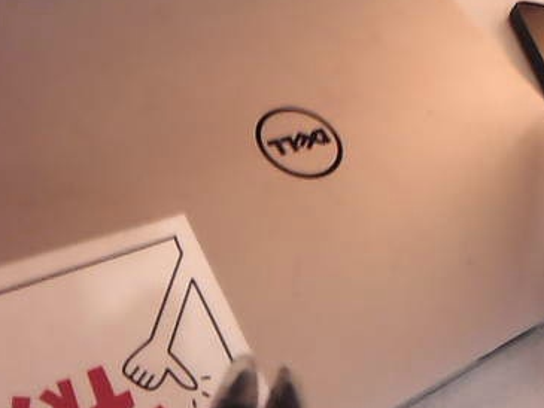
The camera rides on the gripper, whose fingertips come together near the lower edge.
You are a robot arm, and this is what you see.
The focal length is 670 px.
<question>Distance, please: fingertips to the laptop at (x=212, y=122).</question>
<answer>19.9 centimetres</answer>
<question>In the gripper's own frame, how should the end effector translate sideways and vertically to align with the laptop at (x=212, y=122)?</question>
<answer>left by 4.2 centimetres; down by 5.9 centimetres</answer>
